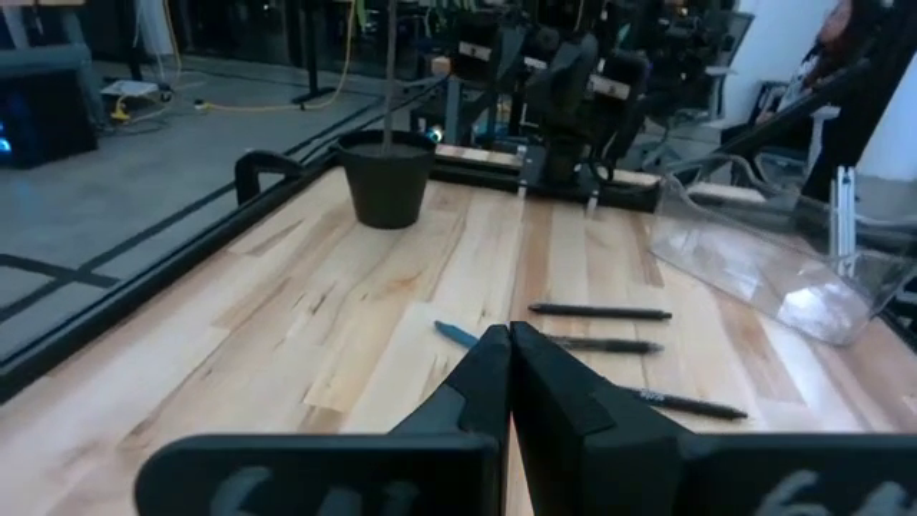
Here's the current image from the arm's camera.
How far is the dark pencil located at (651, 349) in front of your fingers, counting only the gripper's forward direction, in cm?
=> 27.4 cm
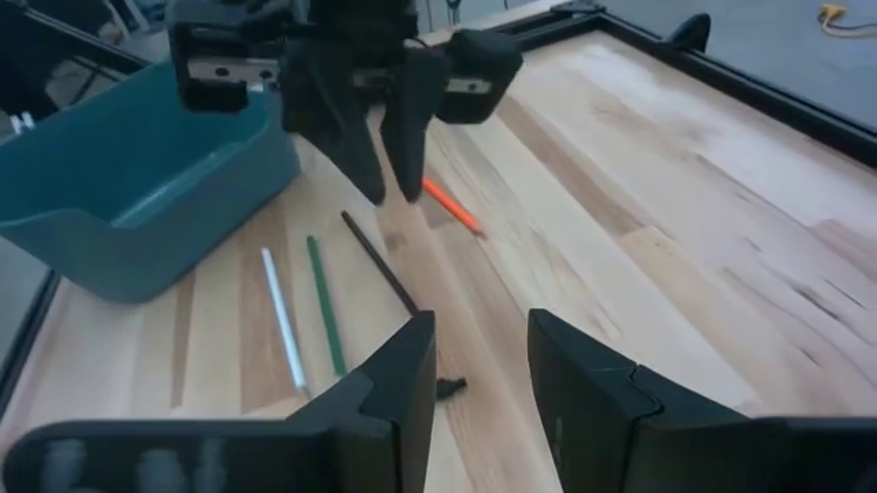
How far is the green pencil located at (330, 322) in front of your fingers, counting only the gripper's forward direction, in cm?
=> 20.8 cm
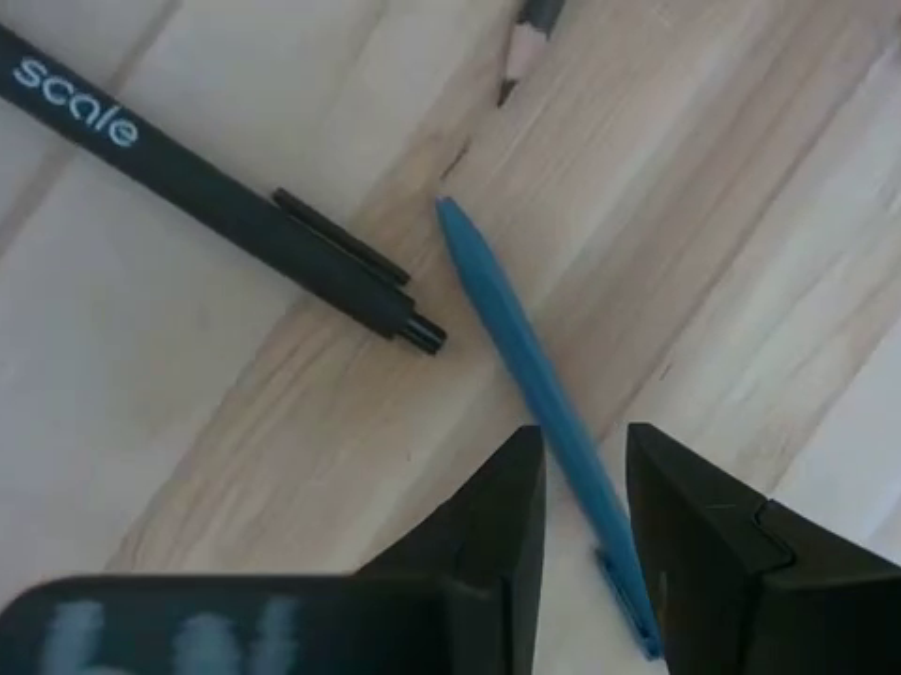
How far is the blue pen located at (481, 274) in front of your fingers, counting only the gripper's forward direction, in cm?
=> 2.8 cm
